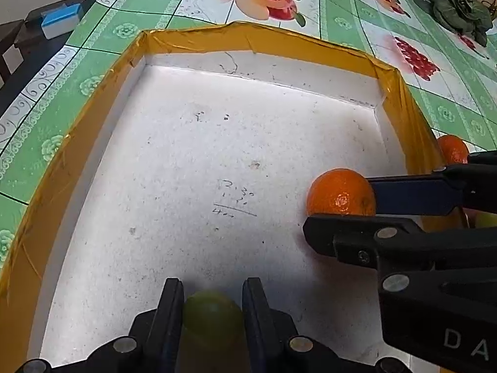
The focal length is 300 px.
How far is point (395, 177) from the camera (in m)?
0.126
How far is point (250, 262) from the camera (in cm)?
14.1
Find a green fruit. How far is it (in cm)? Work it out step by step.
Pixel: (211, 316)
Edges: (194, 339), (229, 297)
Size in pixels = √((229 − 194)² + (339 − 297)²) = 55 px
Real size ≈ 2.1 cm
Depth = focal length × real size / size in pixels = 300 × 2.1 / 55 = 11.5 cm
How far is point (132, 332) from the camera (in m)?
0.085
